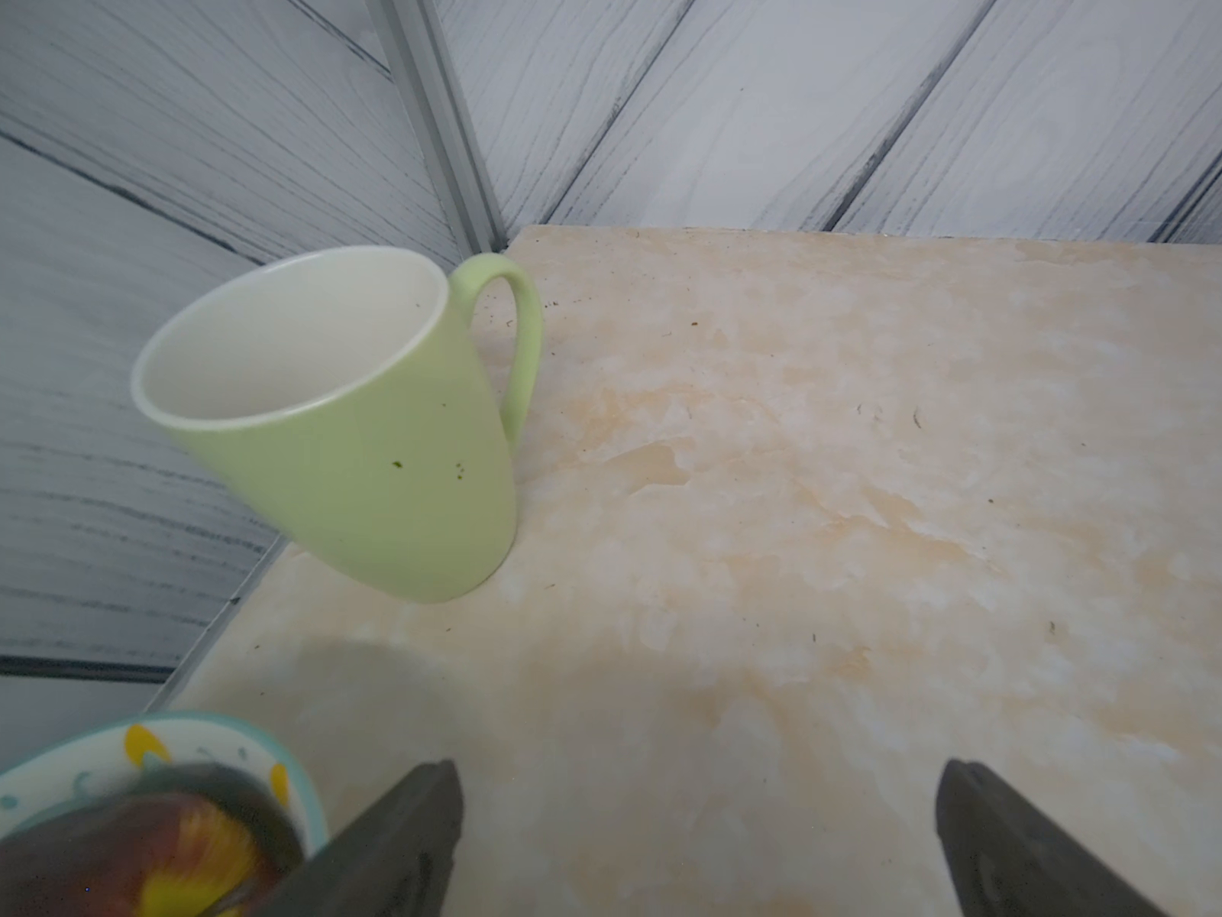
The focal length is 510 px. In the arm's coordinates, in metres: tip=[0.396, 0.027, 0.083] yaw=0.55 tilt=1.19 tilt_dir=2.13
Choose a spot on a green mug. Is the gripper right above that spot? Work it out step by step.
Green mug: at (367, 409)
Where the gripper would land: (684, 829)
Gap right in the picture ≈ -0.072 m
Gap up in the picture ≈ 0.068 m
Picture right, in the arm's axes = (cos(yaw), sin(yaw)) = (cos(0.55), sin(0.55)) = (0.853, 0.523)
Picture up, in the arm's axes = (-sin(yaw), cos(yaw)) = (-0.523, 0.853)
Move = gap right × picture right + gap up × picture up = -0.072 × (0.853, 0.523) + 0.068 × (-0.523, 0.853) = (-0.097, 0.020) m
Goal = tip + move = (0.396, 0.027) + (-0.097, 0.020) = (0.299, 0.047) m
Length of the move = √((-0.097)² + 0.020²) = 0.099 m
Lined up (within 0.02 m)? 0.099 ≥ 0.02, so no
